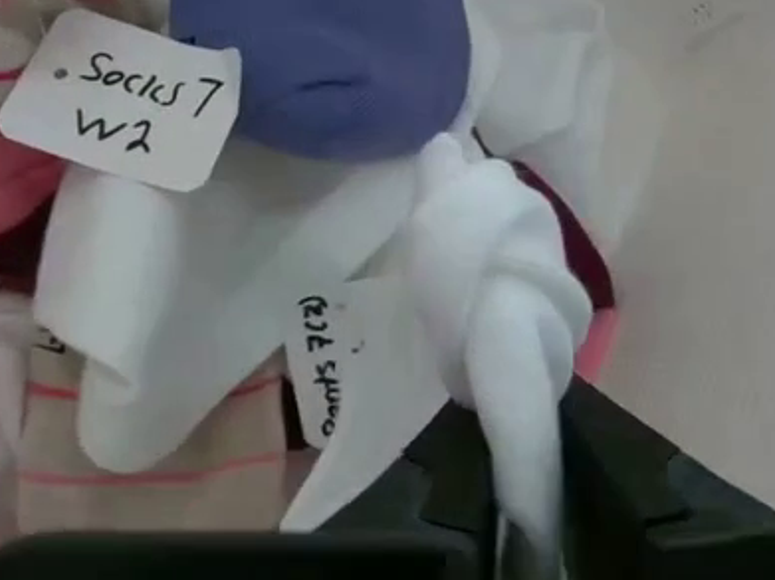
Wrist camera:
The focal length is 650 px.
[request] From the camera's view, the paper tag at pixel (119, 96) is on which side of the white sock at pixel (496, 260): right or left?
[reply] left
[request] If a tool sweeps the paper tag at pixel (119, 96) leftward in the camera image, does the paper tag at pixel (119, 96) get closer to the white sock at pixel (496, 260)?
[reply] no
